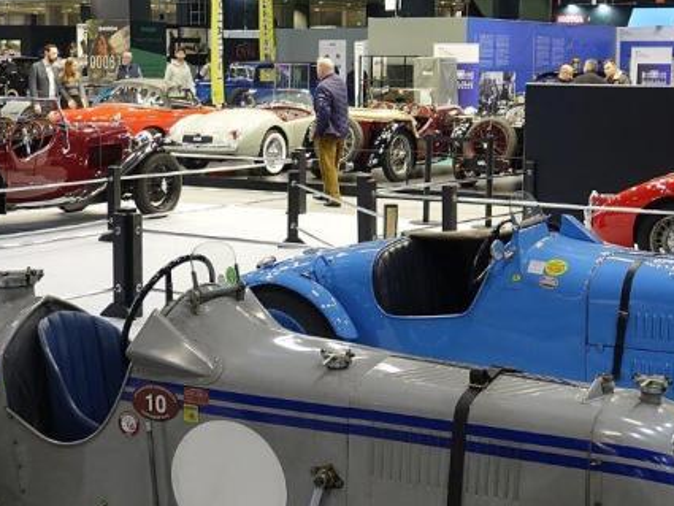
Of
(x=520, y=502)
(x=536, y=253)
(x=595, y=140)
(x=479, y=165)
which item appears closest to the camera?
(x=520, y=502)

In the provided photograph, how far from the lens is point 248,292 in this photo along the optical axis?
4464 millimetres

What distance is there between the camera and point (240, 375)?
13.4 ft

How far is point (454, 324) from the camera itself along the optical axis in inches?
254

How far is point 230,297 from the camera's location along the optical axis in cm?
438

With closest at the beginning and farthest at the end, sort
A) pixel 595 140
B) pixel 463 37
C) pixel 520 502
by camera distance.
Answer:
1. pixel 520 502
2. pixel 595 140
3. pixel 463 37

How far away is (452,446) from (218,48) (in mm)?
22929

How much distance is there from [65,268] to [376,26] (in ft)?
56.1

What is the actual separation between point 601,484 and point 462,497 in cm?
38

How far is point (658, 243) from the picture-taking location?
1156 centimetres

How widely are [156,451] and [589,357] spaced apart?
2.66 m

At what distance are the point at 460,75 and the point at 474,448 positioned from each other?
21.9m

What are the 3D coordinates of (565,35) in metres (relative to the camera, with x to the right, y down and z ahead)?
(4.67, -4.44, 28.99)

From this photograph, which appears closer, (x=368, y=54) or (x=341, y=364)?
(x=341, y=364)

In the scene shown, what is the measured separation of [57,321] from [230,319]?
70 cm

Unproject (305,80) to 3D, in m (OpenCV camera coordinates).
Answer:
(-0.73, -3.95, 32.41)

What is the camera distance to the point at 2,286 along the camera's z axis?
187 inches

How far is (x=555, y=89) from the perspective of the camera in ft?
47.4

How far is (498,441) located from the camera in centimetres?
370

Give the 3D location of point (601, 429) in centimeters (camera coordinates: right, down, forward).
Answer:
(68, 45, 361)

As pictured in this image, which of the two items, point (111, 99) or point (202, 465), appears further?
point (111, 99)

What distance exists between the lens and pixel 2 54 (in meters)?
32.5

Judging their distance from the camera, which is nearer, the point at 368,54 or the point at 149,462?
the point at 149,462
